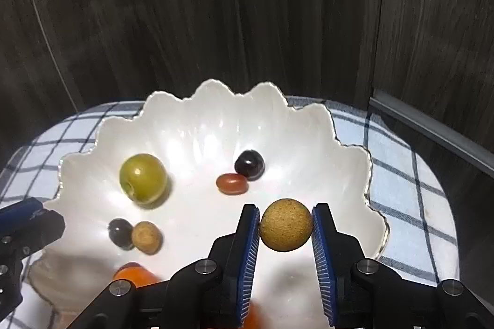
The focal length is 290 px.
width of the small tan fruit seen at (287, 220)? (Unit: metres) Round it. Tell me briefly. Around 0.02 meters, I'd say.
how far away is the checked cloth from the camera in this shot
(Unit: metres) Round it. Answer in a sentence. I'd estimate 0.25 meters.
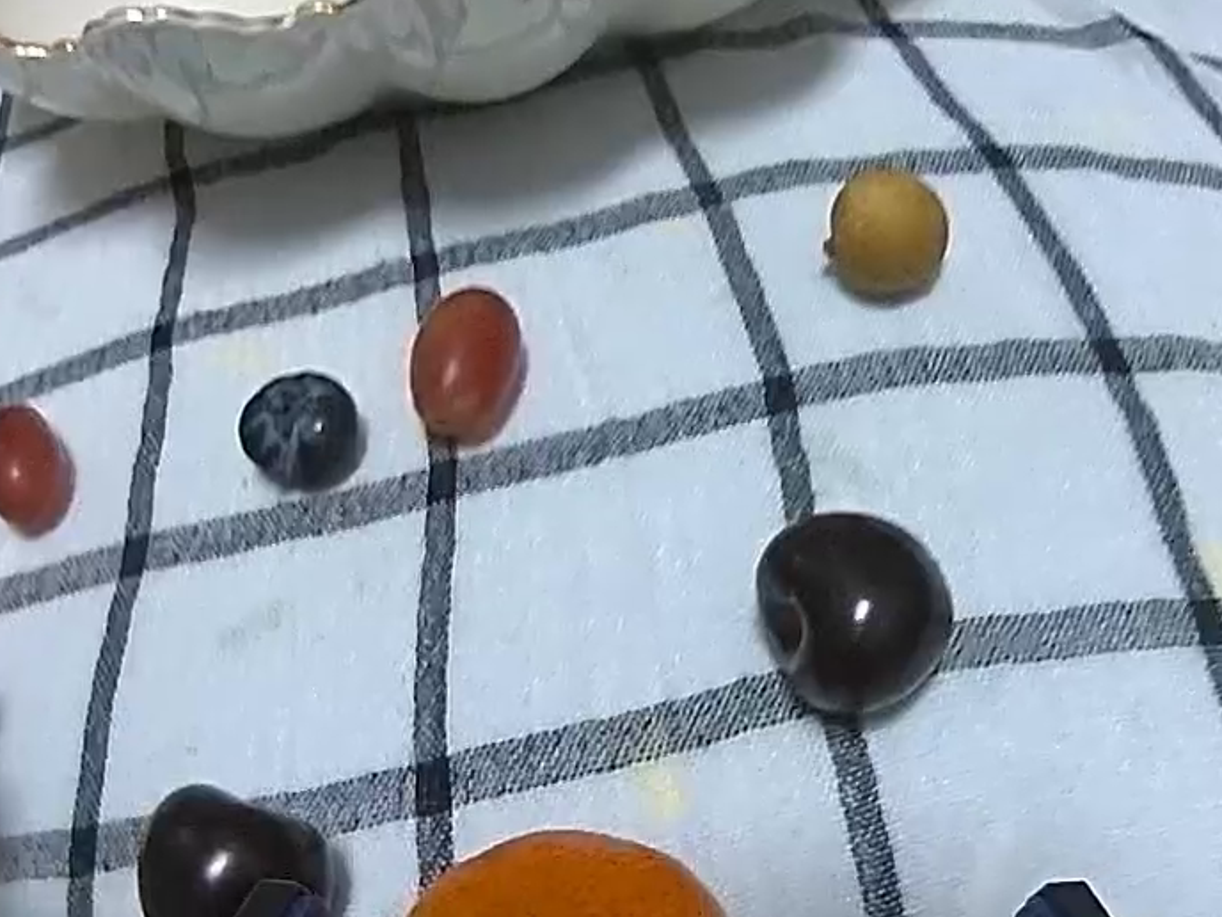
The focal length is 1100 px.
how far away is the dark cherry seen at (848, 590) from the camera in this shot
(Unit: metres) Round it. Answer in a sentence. I'd estimate 0.15 meters.
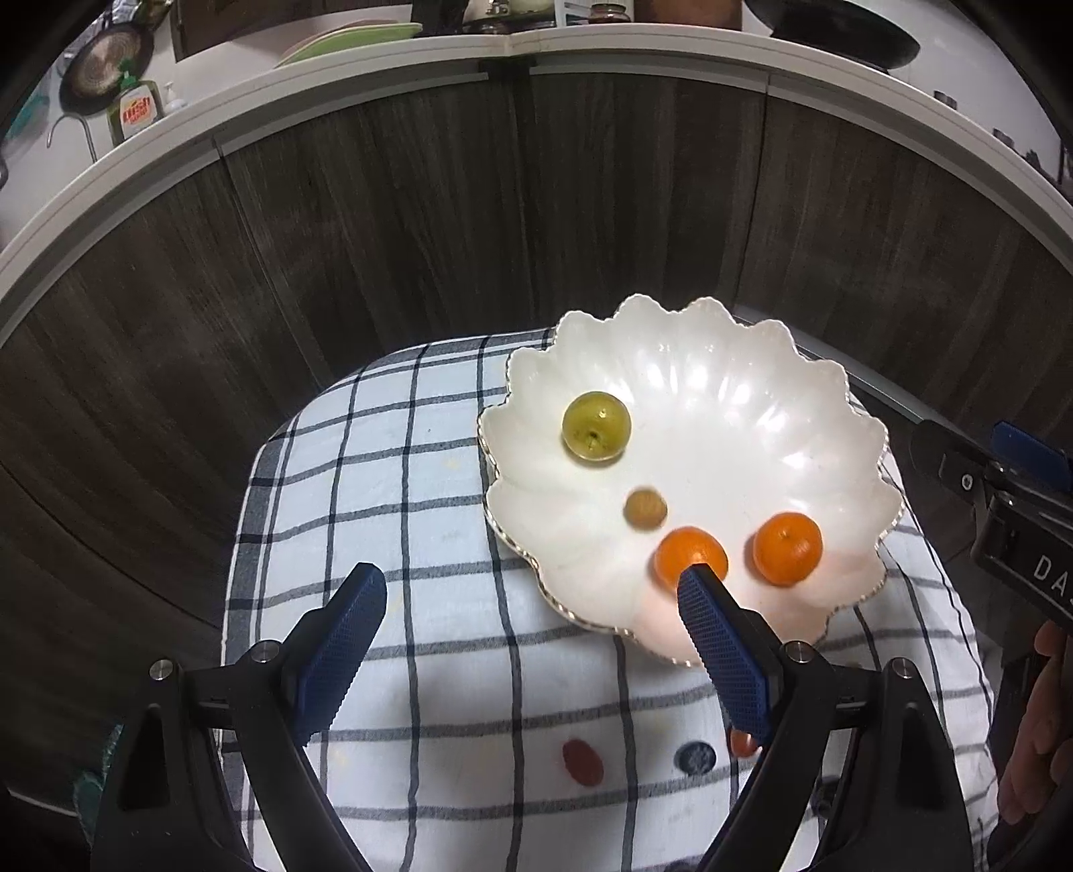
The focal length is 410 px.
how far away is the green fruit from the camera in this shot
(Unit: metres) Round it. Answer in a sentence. I'd estimate 0.27 meters.
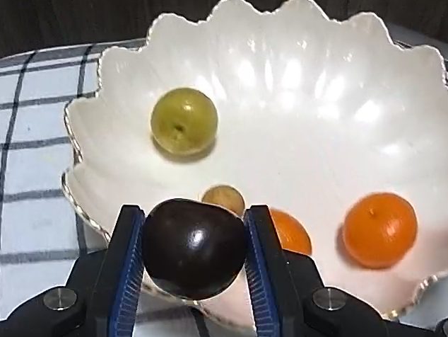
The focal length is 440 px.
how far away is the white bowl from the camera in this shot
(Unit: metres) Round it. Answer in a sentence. I'd estimate 0.35 meters.
